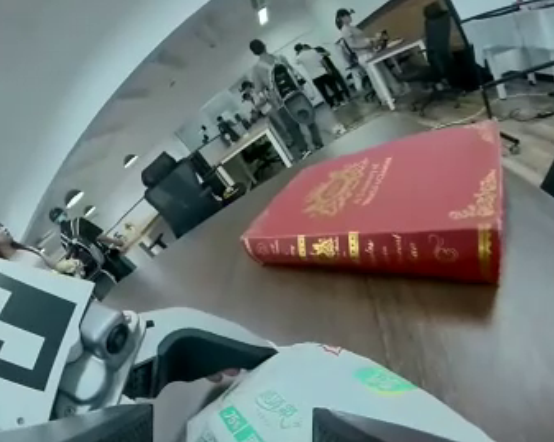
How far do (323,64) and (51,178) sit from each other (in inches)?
180.50

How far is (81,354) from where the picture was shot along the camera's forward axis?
0.302ft

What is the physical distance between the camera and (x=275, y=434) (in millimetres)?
102

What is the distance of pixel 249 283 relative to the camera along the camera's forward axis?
13.01 inches

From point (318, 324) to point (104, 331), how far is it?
171 mm

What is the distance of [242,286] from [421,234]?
23.6 cm

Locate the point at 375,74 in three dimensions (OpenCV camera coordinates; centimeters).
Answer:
(146.4, -217.8, 356.6)

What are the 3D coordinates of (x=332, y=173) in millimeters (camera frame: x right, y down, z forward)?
(75, -65, 347)

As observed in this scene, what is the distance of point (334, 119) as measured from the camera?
431.7 centimetres

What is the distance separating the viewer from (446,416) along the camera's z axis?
8.0cm

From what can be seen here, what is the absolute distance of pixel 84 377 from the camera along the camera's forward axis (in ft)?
0.280

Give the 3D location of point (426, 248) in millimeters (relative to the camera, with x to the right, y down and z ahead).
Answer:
(105, 15, 167)

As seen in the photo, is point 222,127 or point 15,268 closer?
point 15,268

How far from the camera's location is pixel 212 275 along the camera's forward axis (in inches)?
16.58

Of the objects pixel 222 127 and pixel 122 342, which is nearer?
pixel 122 342

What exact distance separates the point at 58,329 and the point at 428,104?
12.718 ft

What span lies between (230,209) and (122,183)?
4622 millimetres

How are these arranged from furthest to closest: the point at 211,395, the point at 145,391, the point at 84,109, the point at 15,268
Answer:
1. the point at 84,109
2. the point at 211,395
3. the point at 145,391
4. the point at 15,268

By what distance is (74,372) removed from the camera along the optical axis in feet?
0.276

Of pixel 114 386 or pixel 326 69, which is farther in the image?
pixel 326 69

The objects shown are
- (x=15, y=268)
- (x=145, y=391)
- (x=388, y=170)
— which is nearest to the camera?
(x=15, y=268)

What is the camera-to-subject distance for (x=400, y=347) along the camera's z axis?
0.495 ft

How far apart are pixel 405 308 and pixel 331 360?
0.252ft
